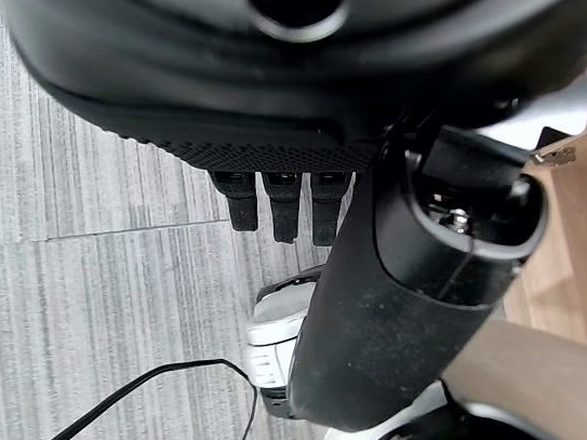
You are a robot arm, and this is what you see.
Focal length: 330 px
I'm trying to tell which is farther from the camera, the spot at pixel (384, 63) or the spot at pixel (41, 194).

the spot at pixel (41, 194)

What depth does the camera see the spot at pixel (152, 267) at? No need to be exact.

0.60 m

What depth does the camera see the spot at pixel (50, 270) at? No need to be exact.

0.60 m

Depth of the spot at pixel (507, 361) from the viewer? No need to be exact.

0.09 m

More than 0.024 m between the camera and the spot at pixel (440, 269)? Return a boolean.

true

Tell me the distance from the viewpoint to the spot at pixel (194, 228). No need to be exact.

0.61 m

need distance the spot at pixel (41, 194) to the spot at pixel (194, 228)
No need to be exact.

0.27 m

